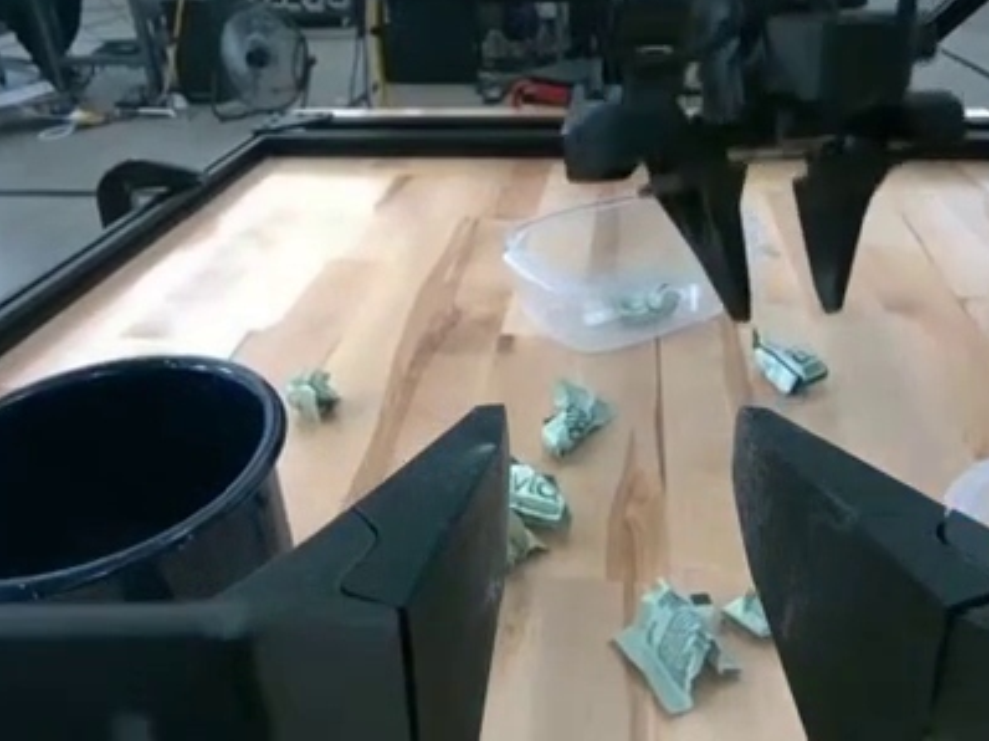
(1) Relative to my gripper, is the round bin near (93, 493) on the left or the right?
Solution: The answer is left.
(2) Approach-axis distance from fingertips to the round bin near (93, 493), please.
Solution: It's 5.5in.
